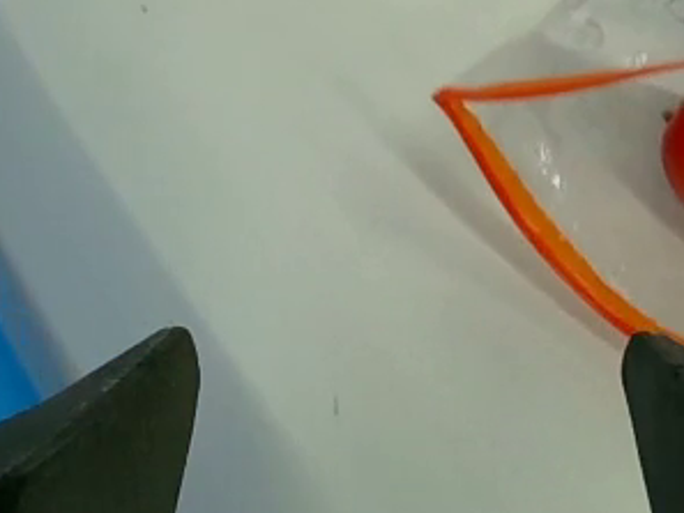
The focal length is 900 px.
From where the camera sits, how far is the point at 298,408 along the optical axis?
36.9 cm

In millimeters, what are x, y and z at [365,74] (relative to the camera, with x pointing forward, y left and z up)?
(422, -12, 86)

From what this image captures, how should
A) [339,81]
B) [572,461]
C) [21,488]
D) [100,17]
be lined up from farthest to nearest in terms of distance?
[100,17], [339,81], [572,461], [21,488]

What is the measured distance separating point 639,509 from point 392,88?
21.3 centimetres

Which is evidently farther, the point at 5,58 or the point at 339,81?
the point at 5,58

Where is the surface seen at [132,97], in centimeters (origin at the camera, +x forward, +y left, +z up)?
(45.0, 10.2, 7.8)

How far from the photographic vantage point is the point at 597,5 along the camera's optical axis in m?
0.33

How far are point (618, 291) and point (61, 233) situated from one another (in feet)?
0.83

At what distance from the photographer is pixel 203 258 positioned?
406 millimetres

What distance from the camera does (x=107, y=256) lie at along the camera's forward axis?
0.42 metres

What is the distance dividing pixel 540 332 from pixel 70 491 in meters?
0.28

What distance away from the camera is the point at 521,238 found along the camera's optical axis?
372 mm

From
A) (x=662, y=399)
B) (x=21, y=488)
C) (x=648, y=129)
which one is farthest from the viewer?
(x=648, y=129)

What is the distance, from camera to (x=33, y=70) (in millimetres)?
473

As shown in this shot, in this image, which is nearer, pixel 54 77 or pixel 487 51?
pixel 487 51

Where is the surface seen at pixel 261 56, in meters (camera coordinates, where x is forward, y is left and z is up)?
(0.440, 0.038, 0.098)

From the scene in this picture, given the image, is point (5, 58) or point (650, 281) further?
point (5, 58)

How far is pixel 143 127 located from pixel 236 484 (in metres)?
0.18

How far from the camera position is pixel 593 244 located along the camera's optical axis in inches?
14.27

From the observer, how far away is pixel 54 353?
406mm

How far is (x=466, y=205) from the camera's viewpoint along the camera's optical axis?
0.38 meters

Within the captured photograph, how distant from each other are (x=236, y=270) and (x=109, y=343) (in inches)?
2.49

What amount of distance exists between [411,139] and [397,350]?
0.322 ft
